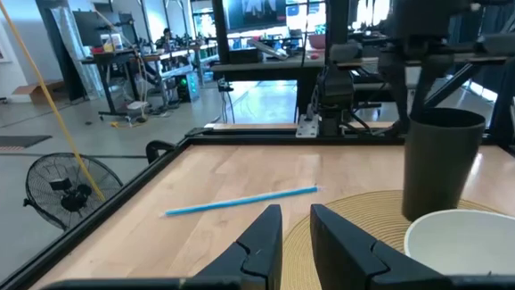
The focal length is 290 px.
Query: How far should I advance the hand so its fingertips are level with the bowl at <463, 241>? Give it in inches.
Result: 6.5 inches
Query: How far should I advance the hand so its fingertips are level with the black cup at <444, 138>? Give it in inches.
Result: 7.9 inches
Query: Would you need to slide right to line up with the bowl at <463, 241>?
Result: yes
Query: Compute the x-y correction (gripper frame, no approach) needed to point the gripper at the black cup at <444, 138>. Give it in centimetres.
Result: 17.7 centimetres to the right / 2.4 centimetres down
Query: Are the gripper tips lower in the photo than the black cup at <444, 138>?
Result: yes
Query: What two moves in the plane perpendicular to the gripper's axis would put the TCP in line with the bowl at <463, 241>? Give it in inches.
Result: 7.9 inches to the right / 5.0 inches down
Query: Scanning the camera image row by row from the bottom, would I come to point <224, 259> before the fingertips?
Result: yes
